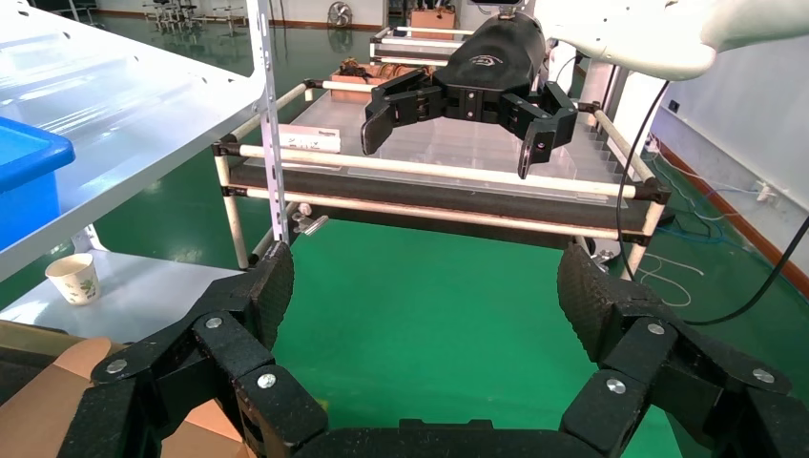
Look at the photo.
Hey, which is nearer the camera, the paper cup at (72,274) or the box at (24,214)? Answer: The box.
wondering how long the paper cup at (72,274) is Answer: 9.3 cm.
